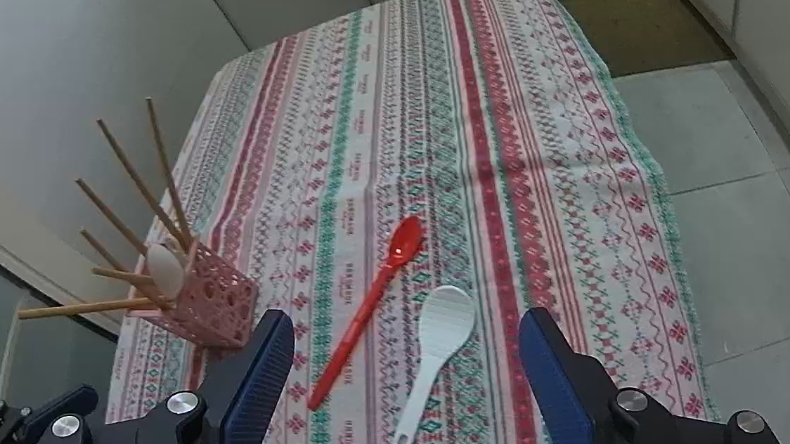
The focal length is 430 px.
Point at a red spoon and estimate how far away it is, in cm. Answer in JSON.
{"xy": [407, 236], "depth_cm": 38.8}
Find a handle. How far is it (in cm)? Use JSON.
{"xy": [431, 366], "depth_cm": 31.9}
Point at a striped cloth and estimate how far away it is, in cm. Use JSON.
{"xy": [466, 105], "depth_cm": 46.8}
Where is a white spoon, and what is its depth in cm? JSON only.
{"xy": [446, 321], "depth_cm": 33.6}
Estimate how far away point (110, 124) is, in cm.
68.7
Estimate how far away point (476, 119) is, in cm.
45.3
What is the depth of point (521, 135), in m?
0.417
